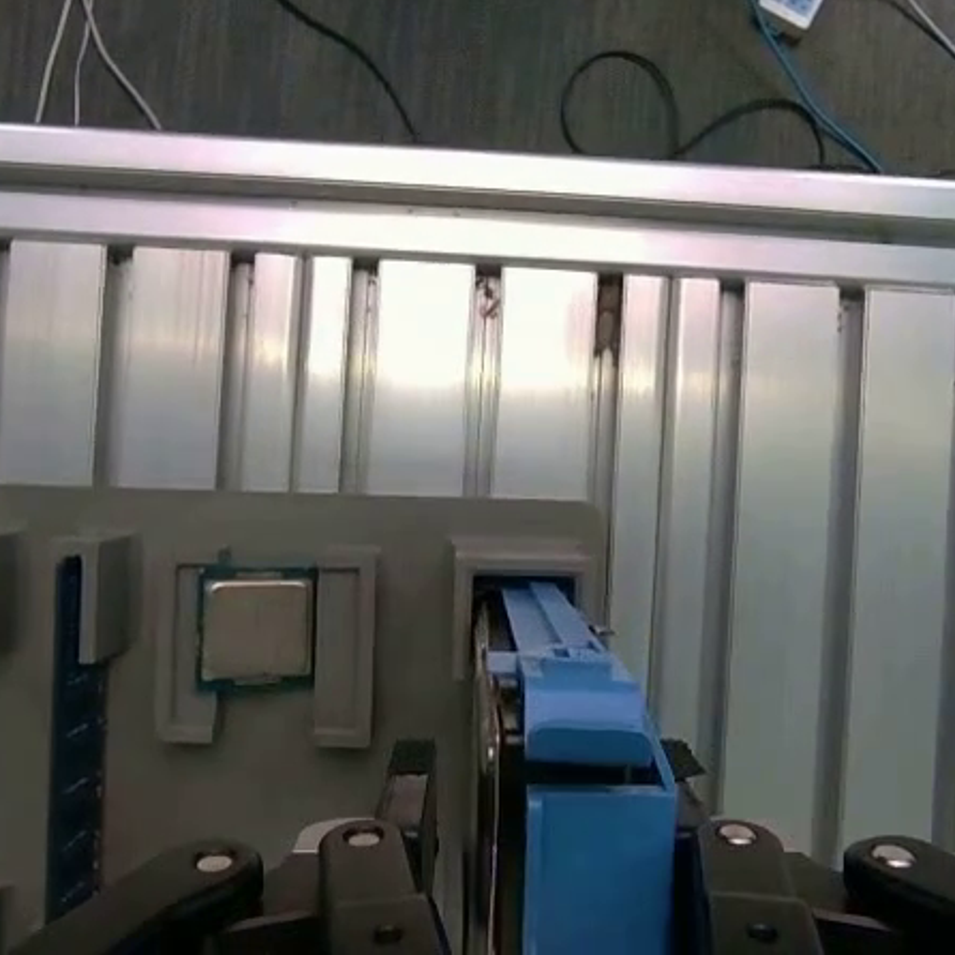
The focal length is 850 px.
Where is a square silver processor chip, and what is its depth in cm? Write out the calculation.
Pixel: (255, 622)
Endpoints: (202, 631), (311, 631)
Span in the image = 311 - 202 = 109 px
True span ≈ 3.2 cm
Depth = focal length × true span / span in the image = 850 × 3.2 / 109 = 25.0 cm
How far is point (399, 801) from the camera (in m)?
0.125
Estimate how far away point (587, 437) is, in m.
0.278
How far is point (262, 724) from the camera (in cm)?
26.3
